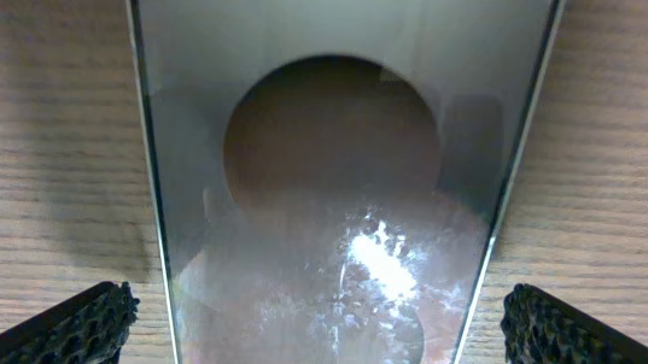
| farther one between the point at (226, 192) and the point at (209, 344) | the point at (209, 344) |
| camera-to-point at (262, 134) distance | 86 mm |
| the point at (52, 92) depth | 80 mm |
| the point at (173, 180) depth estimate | 90 mm |
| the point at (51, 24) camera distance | 74 mm |
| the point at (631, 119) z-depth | 89 mm |
